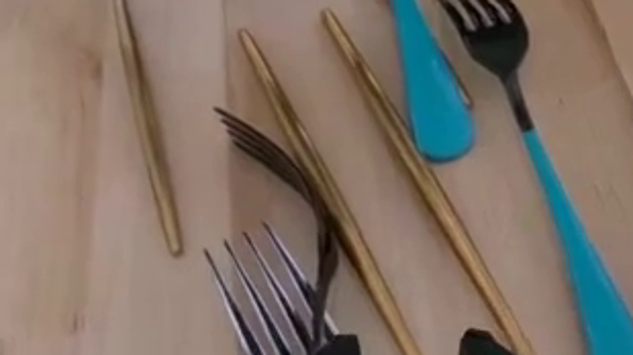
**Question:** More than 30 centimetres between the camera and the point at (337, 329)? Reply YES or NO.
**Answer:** NO

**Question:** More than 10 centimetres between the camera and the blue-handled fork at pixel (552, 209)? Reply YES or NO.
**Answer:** YES

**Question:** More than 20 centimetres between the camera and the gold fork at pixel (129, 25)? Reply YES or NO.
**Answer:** YES

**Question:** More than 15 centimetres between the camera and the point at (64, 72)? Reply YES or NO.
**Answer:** YES

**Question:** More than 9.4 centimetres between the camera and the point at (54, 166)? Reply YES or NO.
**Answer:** YES

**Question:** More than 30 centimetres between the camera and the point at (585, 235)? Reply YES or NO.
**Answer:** NO

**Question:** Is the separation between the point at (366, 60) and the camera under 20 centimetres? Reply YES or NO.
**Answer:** NO

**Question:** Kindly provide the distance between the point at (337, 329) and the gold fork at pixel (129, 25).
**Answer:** 14.8 centimetres

